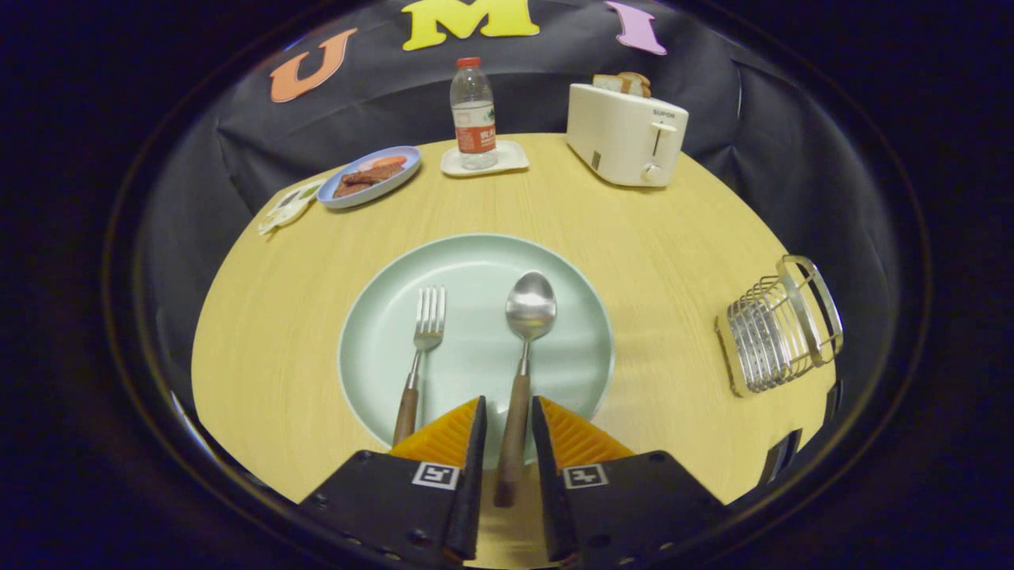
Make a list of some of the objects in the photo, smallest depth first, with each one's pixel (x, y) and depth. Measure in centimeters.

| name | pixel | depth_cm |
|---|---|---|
| light green plate | [478, 354] | 18.6 |
| spoon with wooden handle | [531, 307] | 20.0 |
| fork with wooden handle | [431, 308] | 20.9 |
| white toaster | [627, 139] | 24.6 |
| brown meat steak | [375, 175] | 33.6 |
| white square plate | [511, 156] | 38.0 |
| blue oval plate | [411, 155] | 38.6 |

